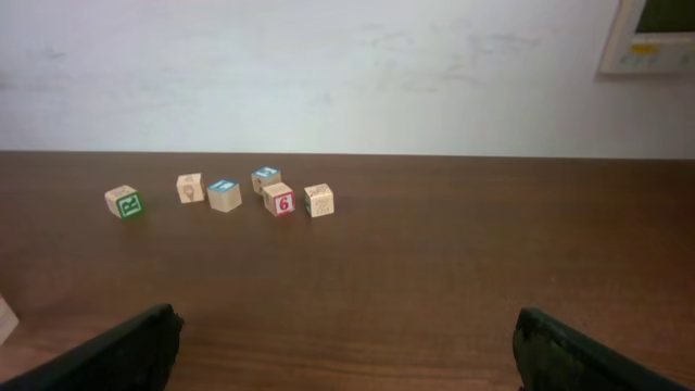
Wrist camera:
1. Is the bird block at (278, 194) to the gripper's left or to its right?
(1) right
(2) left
2
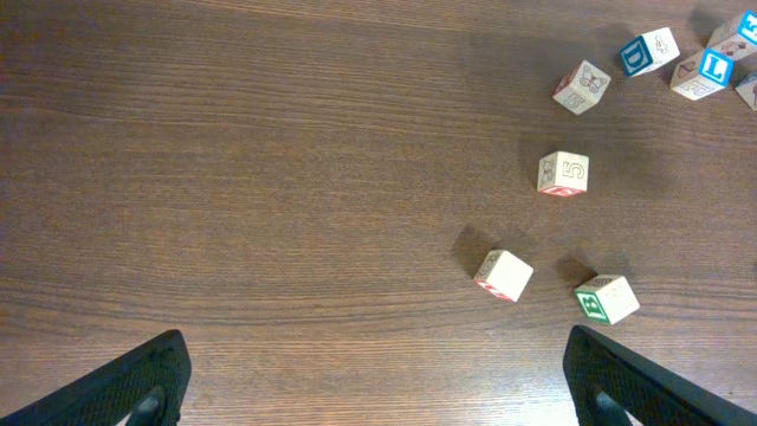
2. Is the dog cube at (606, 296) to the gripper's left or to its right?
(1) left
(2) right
2
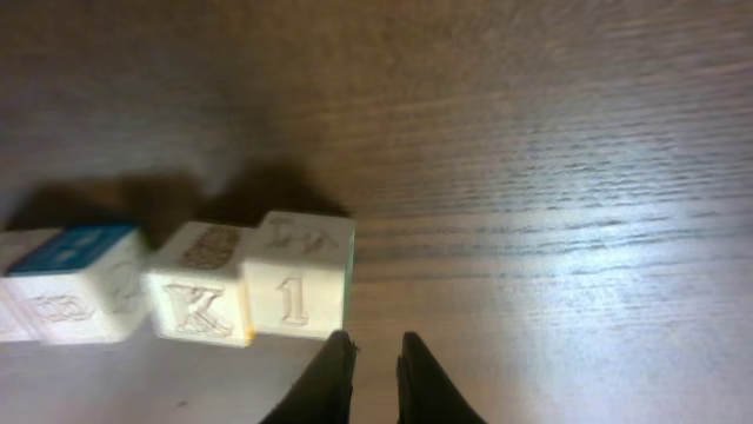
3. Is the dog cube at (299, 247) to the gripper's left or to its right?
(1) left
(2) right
1
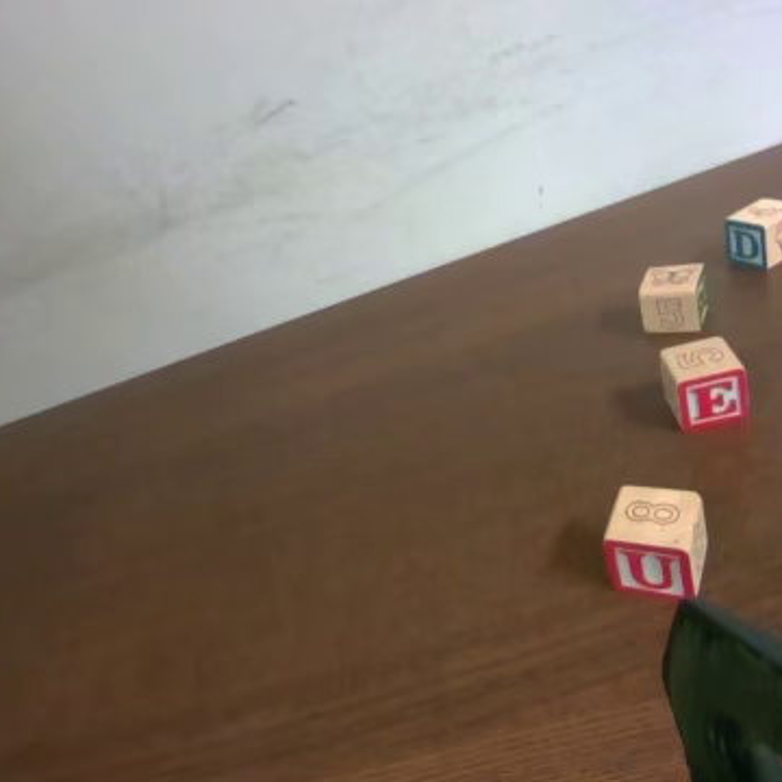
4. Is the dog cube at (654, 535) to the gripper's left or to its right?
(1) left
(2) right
2
